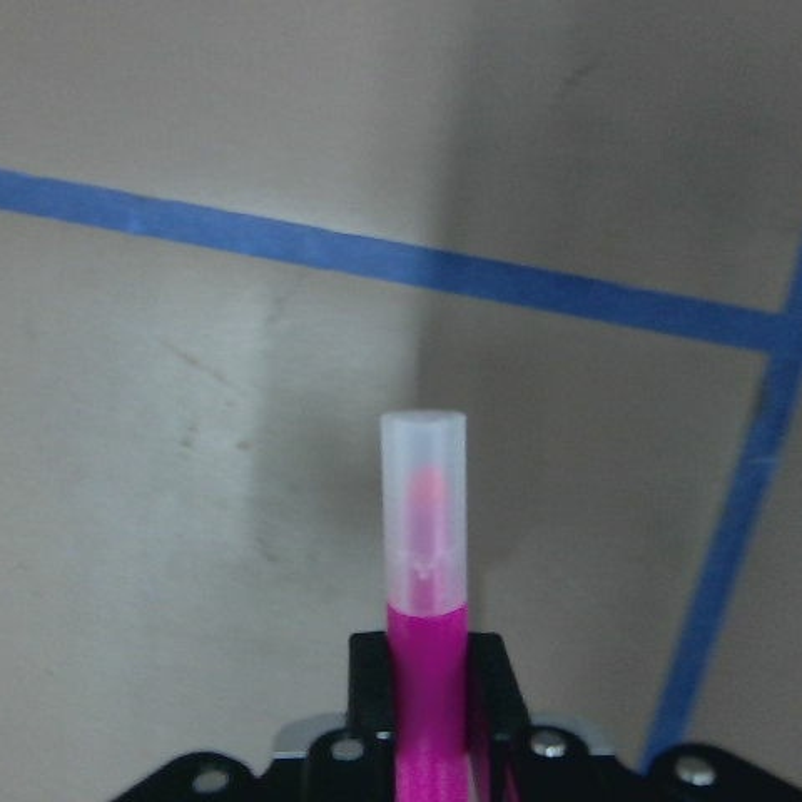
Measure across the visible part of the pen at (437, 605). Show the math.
True size ≈ 1.4 cm
Opposite edges: (388, 607), (465, 605)
Apparent size = √((465 - 388)² + (607 - 605)²) = 77 px
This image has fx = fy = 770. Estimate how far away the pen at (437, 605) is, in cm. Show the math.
Distance from the camera = focal length · true size / apparent size = 770 · 1.4 / 77 = 14.0 cm
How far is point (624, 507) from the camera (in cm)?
19.1
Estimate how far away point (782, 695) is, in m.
0.198
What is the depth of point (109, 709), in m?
0.203
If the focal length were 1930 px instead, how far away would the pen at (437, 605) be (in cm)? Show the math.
Distance from the camera = focal length · true size / apparent size = 1930 · 1.4 / 77 = 35.1 cm
